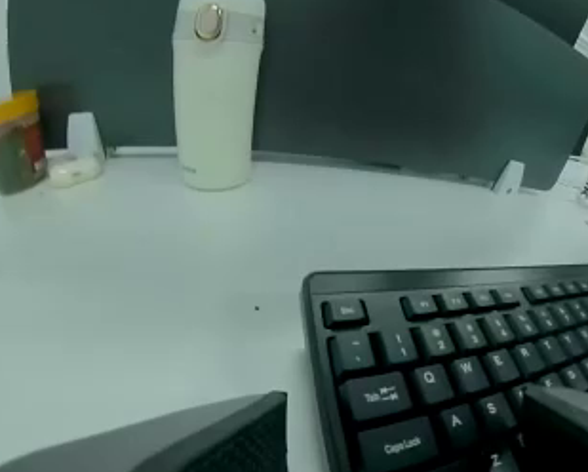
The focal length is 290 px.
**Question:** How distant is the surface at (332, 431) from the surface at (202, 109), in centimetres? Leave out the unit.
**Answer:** 24.3

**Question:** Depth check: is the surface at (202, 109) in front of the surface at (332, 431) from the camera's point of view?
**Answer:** no

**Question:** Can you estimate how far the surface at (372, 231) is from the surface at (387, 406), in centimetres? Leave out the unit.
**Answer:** 17.1

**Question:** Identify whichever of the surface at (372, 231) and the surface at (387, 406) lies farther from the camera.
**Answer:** surface at (372, 231)

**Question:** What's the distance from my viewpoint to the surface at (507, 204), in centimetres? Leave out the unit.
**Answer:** 33.2

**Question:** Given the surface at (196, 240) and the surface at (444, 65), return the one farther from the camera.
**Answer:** surface at (444, 65)

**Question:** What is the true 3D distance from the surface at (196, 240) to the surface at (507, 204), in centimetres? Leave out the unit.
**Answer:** 39.3

